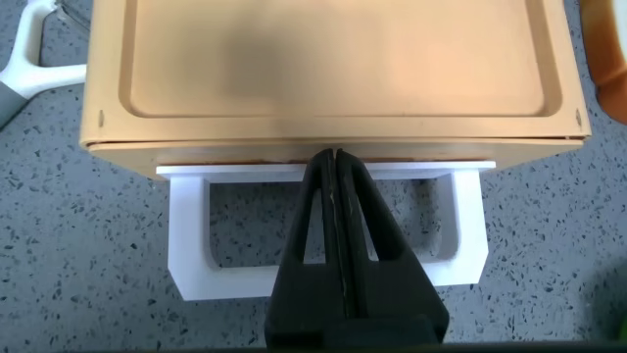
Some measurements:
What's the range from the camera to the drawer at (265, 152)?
About 11.8 cm
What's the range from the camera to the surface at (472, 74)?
About 12.8 cm
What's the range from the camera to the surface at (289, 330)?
About 6.7 cm
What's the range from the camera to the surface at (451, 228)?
About 15.3 cm
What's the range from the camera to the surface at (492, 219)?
About 19.5 cm
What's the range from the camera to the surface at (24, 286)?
About 16.3 cm
